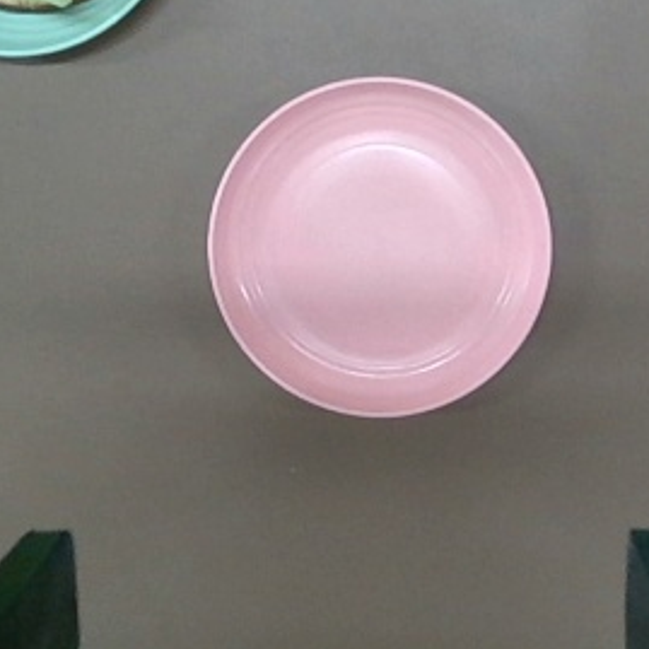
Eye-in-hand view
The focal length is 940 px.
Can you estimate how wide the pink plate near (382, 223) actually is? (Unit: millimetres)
196 mm
